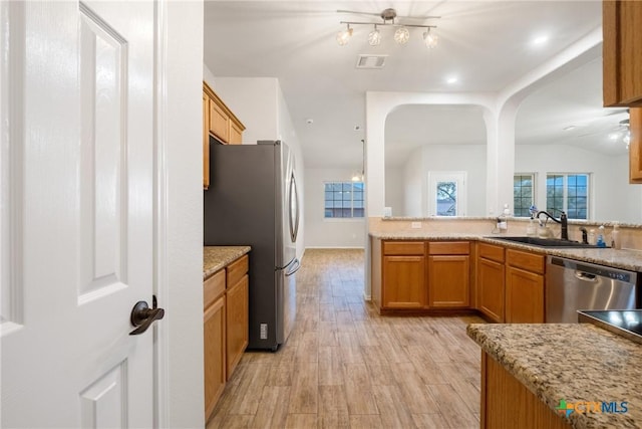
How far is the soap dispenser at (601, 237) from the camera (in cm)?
227.0
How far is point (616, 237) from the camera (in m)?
2.16
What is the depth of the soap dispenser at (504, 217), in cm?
341.8
